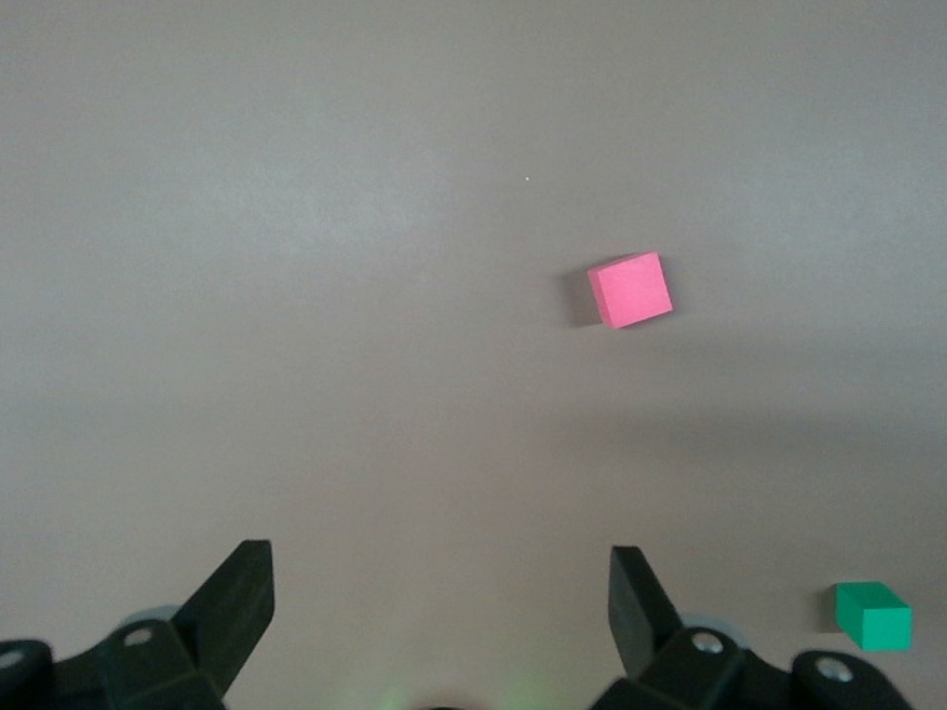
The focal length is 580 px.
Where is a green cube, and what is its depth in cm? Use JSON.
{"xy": [873, 614], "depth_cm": 60.3}
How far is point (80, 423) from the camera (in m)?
0.66
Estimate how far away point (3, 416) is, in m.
0.66
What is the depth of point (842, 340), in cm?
60.5
